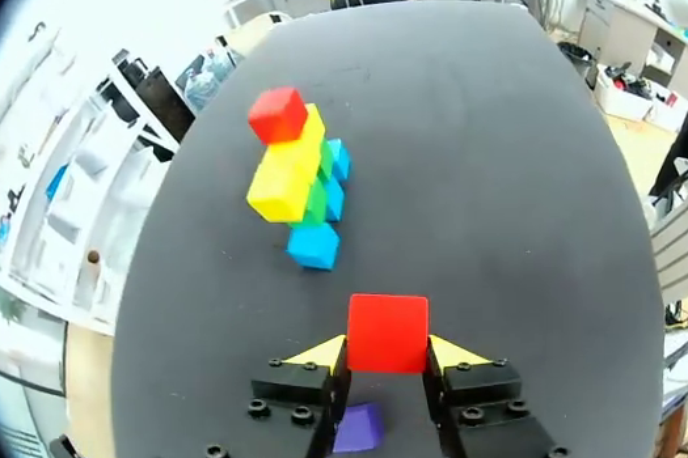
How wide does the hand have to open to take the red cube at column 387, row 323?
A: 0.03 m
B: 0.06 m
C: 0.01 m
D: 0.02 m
A
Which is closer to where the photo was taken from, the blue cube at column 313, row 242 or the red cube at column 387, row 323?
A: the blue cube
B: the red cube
B
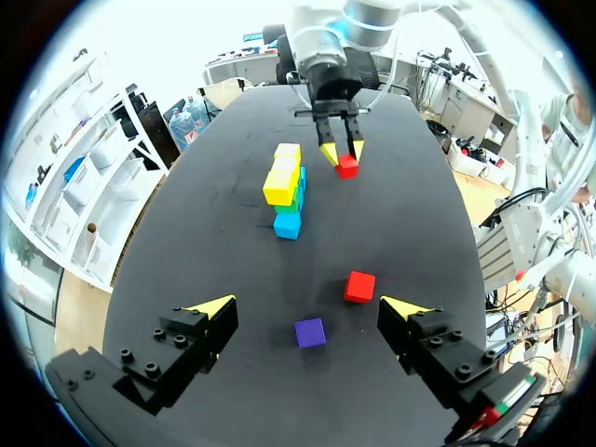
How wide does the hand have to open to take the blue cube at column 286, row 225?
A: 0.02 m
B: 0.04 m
B
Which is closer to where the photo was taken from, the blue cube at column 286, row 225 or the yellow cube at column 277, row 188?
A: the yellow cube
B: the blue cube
A
